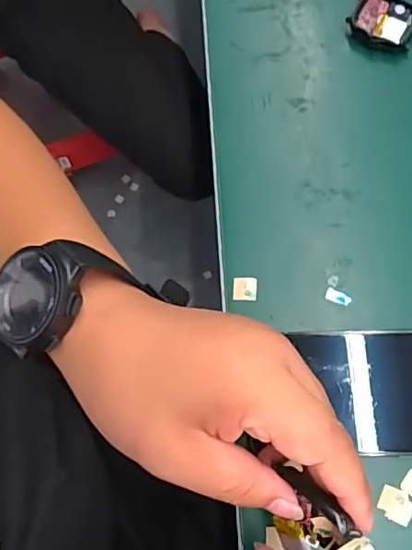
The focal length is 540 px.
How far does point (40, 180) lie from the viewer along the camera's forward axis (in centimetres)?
35.9

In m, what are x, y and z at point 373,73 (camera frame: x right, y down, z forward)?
(0.125, -0.142, 0.408)

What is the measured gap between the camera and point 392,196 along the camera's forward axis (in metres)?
0.370

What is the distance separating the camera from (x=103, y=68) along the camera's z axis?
2.533 feet

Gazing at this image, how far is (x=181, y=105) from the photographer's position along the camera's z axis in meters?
0.788

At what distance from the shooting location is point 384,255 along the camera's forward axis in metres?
0.357

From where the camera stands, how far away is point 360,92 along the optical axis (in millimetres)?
404

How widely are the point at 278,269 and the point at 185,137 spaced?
489mm

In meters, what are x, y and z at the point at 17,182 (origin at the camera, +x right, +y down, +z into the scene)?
(-0.107, -0.049, 0.353)

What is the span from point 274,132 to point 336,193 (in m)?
0.062

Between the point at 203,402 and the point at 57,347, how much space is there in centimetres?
7.1

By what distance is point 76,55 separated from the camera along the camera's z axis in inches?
29.76

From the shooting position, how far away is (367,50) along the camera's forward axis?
411 millimetres

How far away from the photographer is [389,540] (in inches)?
11.60

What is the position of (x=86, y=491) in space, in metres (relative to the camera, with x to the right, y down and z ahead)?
(-0.072, 0.136, 0.331)
